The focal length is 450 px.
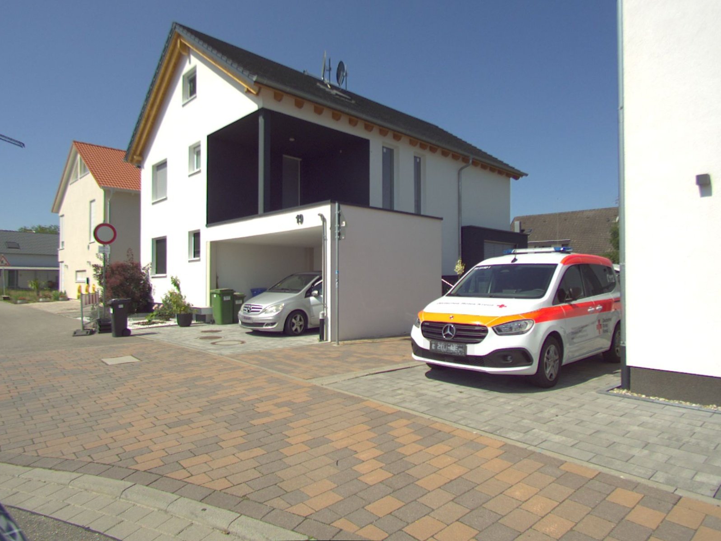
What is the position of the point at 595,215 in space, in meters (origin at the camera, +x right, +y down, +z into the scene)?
(27.01, -6.19, 53.68)

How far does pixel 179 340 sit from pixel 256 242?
176 inches

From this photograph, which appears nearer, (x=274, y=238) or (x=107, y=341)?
(x=107, y=341)

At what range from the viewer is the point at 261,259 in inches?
612

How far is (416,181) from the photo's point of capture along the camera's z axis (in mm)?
17486

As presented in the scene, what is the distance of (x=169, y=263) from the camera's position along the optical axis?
16.1 metres

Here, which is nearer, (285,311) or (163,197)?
(285,311)

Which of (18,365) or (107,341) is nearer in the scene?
(18,365)

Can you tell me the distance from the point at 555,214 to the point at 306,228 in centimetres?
5359

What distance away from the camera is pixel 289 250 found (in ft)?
54.0

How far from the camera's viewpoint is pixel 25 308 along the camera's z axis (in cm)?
2271

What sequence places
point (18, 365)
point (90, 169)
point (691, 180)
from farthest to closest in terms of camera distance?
point (90, 169) > point (18, 365) > point (691, 180)

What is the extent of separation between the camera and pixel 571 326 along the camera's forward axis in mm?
6116

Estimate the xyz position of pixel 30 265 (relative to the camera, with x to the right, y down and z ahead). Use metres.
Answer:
(-43.36, -0.65, 56.54)

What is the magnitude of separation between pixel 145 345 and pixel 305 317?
3.70 metres

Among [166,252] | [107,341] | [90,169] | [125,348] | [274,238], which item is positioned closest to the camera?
[125,348]

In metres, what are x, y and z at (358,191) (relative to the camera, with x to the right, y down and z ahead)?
(-0.11, -2.61, 15.31)

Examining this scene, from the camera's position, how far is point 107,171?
77.3ft

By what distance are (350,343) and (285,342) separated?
1.43 m

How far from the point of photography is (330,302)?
9.89 m

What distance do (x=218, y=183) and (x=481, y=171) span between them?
11524mm

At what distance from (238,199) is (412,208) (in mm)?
6176

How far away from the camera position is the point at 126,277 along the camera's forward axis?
16.7 meters
